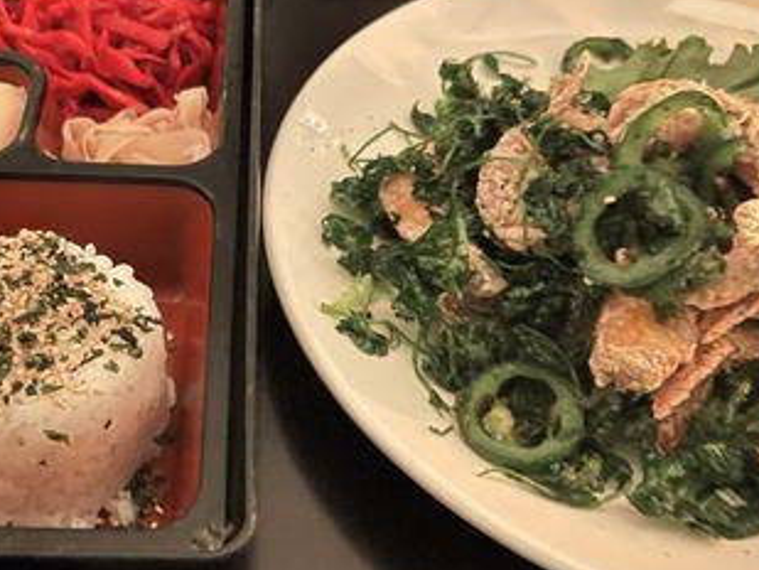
Query: Give me the width of the sliced green jalapeno seen at (659, 205), please. Measure in inches.
Result: 1.2
Query: Please determine how far apart the sliced green jalapeno seen at (659, 205) and the salt and pepper shrimp seen at (757, 170) are. Measure in inches.
Result: 1.1
Query: Which is closer: the sliced green jalapeno seen at (659, 205), the shredded red pickled ginger?
Result: sliced green jalapeno
